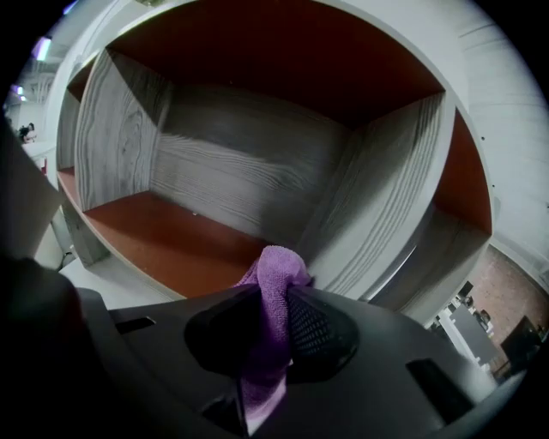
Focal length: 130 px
how much farther is the spot at pixel (x=345, y=145) compared to the spot at pixel (x=185, y=290)
Use a full sentence. -> The difference in camera distance, the spot at pixel (x=345, y=145) minus the spot at pixel (x=185, y=290), is 5.7 cm.
how much farther is the spot at pixel (x=226, y=227) compared to the spot at pixel (x=358, y=238)
Use a full sentence. -> The difference in camera distance, the spot at pixel (x=226, y=227) minus the spot at pixel (x=358, y=238), is 11.8 cm.
how much farther is the spot at pixel (x=206, y=180) compared to the spot at pixel (x=320, y=285)
Use a full sentence. -> The difference in camera distance, the spot at pixel (x=206, y=180) minus the spot at pixel (x=320, y=285), is 7.6 cm.
camera to the spot at pixel (x=341, y=162) distance pls
Use a full sentence. -> The spot at pixel (x=341, y=162) sits 15.3 cm from the camera.
How far is it from the spot at pixel (x=226, y=227) over to the spot at pixel (x=185, y=290)? Use a full sentence. -> The direct distance between the spot at pixel (x=226, y=227) and the spot at pixel (x=185, y=290) works out to 11.7 cm.
